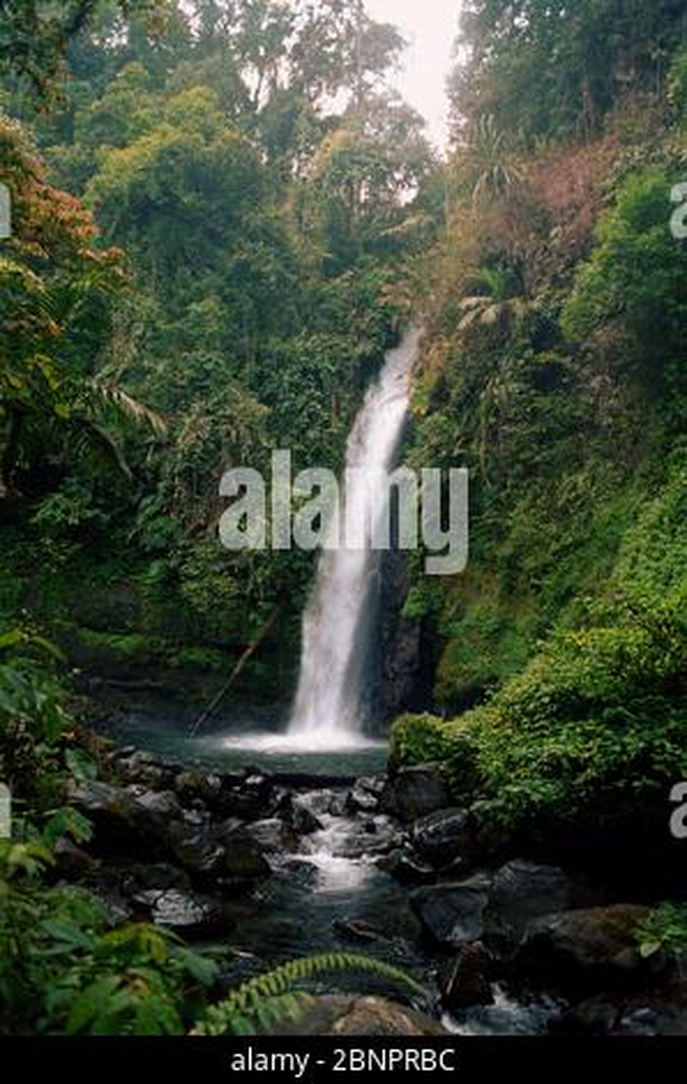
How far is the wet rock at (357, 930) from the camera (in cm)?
652.0
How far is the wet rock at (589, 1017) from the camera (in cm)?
496.9
